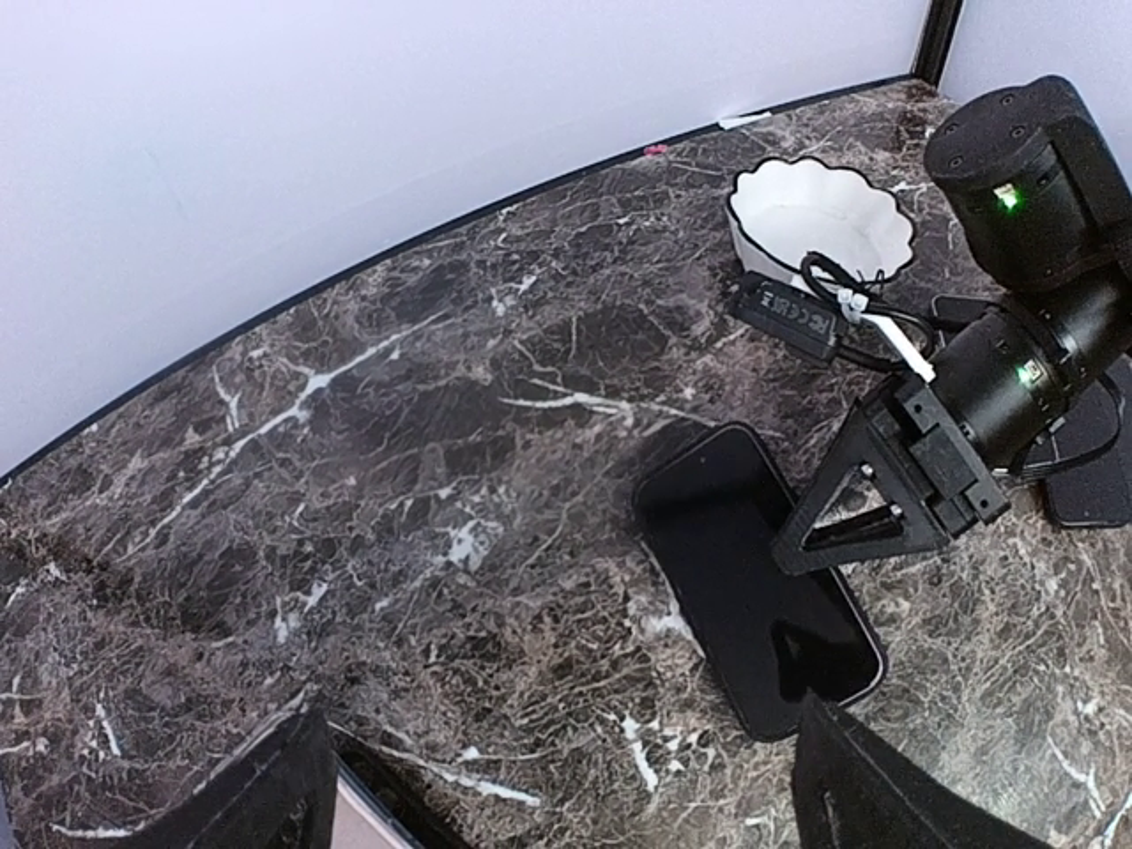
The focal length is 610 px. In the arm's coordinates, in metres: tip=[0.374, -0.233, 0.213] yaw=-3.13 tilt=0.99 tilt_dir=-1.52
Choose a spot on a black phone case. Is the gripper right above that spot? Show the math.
Black phone case: at (720, 632)
Going straight down, the gripper lands at: (591, 766)
Error right in the picture ≈ 0.066 m
Error up in the picture ≈ 0.063 m
Picture right, in the arm's axes = (cos(yaw), sin(yaw)) = (cos(-3.13), sin(-3.13)) = (-1.000, -0.012)
Picture up, in the arm's axes = (-sin(yaw), cos(yaw)) = (0.012, -1.000)
Move = error right · picture right + error up · picture up = 0.066 · (-1.000, -0.012) + 0.063 · (0.012, -1.000) = (-0.065, -0.064) m
Target = tip + move = (0.374, -0.233) + (-0.065, -0.064) = (0.309, -0.297) m
Length of the move = √((-0.065)² + (-0.064)²) = 0.091 m
Lined up (within 0.02 m)? 0.091 ≥ 0.02, so no
